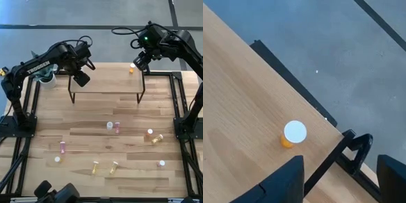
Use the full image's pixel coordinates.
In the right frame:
The orange bottle at 294,134 — how wide is it in reality?
(a) 0.028 m
(b) 0.054 m
Answer: (a)
Camera-to-orange bottle at 294,134 range?
(a) 0.258 m
(b) 0.416 m
(c) 0.672 m
(d) 0.160 m
Answer: (a)
